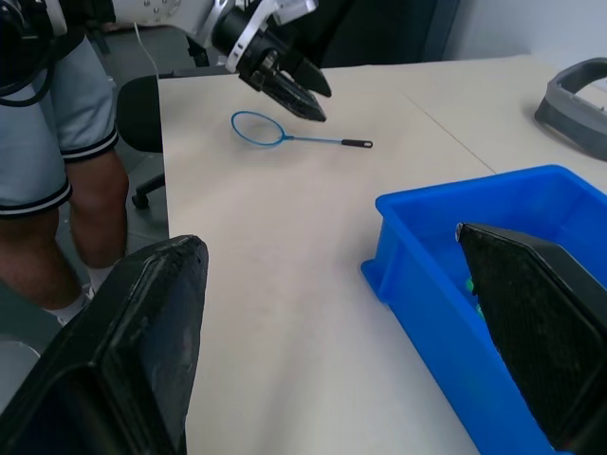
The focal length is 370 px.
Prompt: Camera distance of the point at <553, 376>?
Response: 2.5 inches

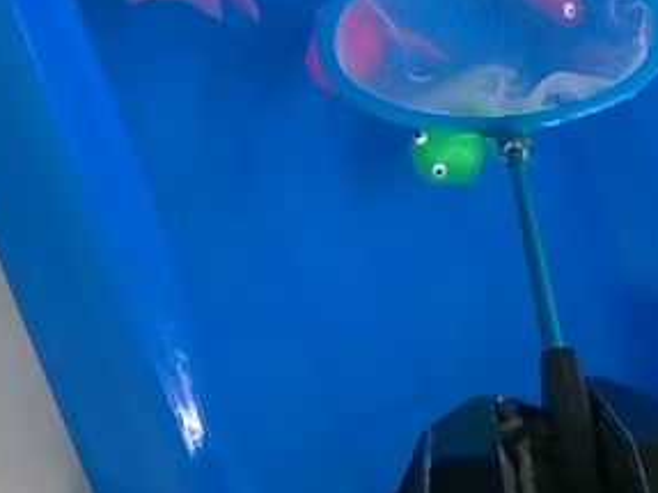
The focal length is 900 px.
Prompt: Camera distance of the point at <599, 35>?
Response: 7.7 inches

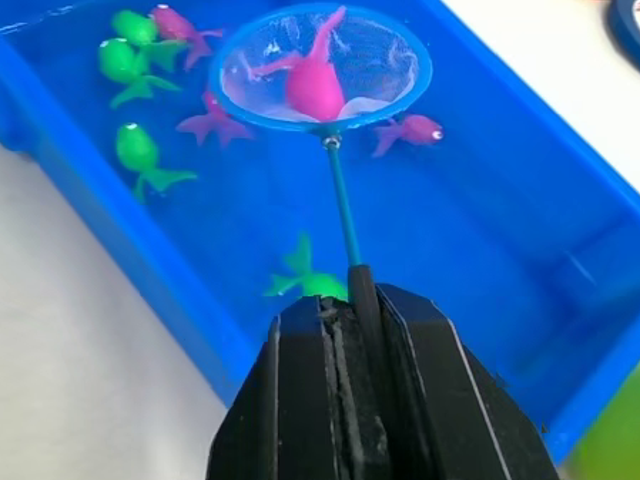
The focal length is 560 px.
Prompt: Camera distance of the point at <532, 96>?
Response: 10.5 inches

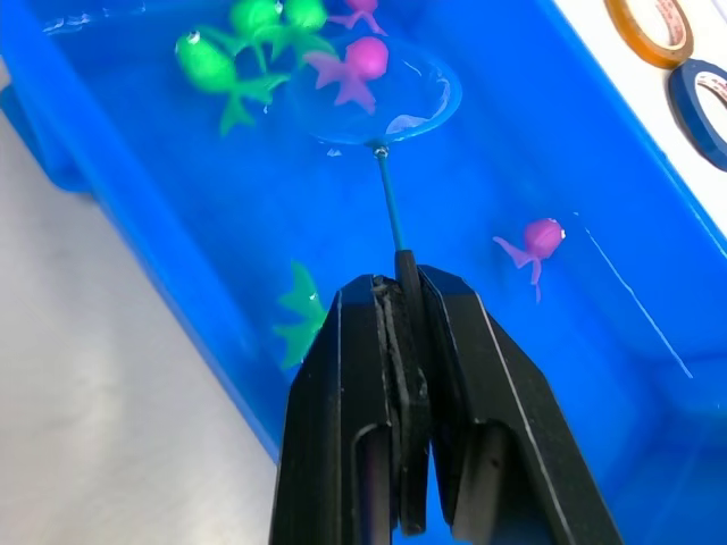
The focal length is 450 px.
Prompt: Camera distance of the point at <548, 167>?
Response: 8.3 inches

